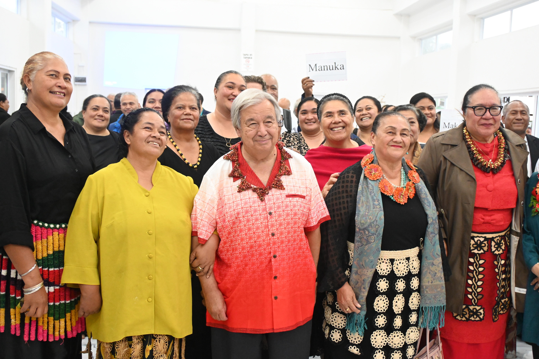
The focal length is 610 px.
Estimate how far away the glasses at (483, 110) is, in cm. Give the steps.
Edges: (465, 107), (503, 107)
Real span ≈ 17.6 cm
Apparent span = 503 − 465 = 38 px
Distance = focal length × real span / apparent span = 610 × 17.6 / 38 = 282.5 cm
